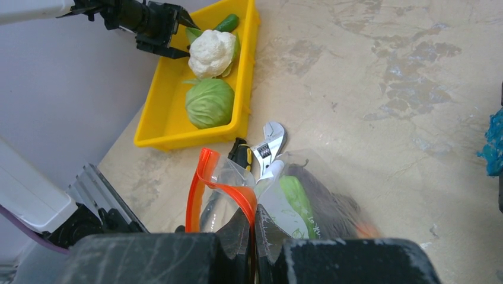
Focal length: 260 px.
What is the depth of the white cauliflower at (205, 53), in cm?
56.1
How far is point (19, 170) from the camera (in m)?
0.330
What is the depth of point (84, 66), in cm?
57.7
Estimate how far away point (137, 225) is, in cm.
50.2
